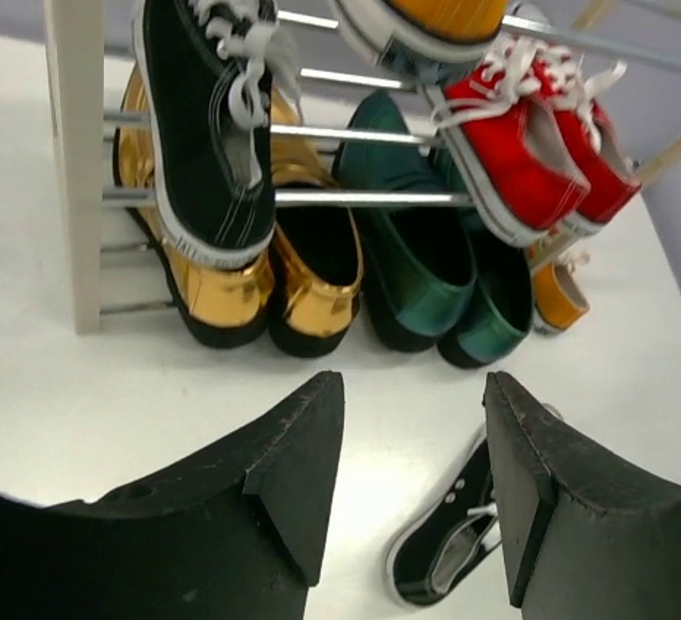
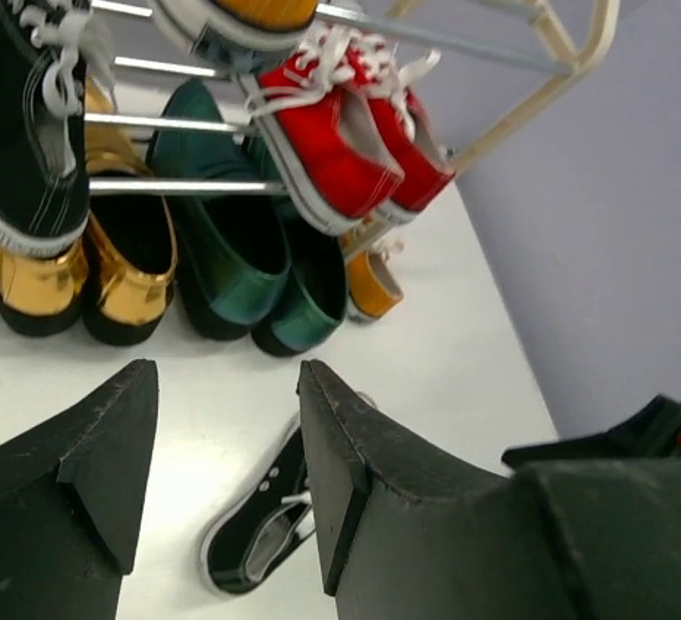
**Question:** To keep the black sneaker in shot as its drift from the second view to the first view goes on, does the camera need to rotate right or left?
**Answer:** right

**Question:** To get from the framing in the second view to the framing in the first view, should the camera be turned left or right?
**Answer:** left

